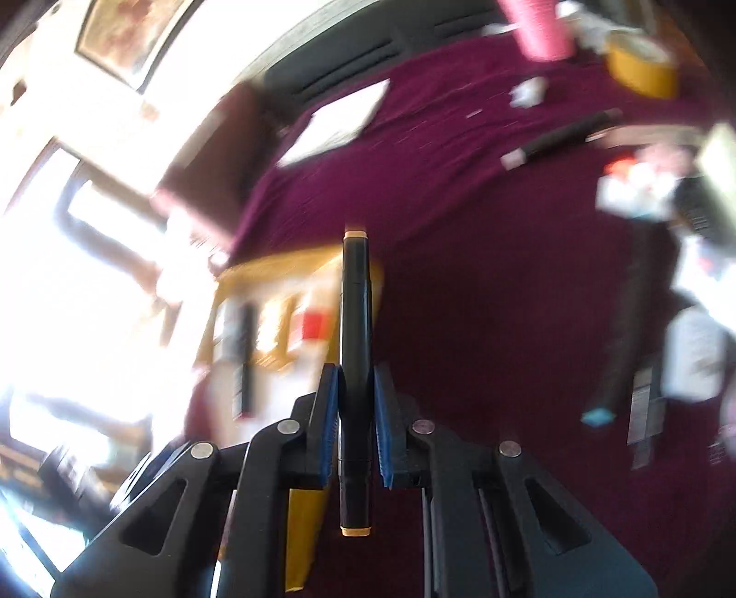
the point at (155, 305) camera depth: 2558 mm
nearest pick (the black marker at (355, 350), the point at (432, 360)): the black marker at (355, 350)
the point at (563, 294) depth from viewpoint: 143 mm
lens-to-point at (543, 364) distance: 138 mm
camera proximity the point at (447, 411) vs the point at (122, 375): the point at (447, 411)
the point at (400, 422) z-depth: 80 mm
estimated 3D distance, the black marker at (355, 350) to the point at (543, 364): 115 mm
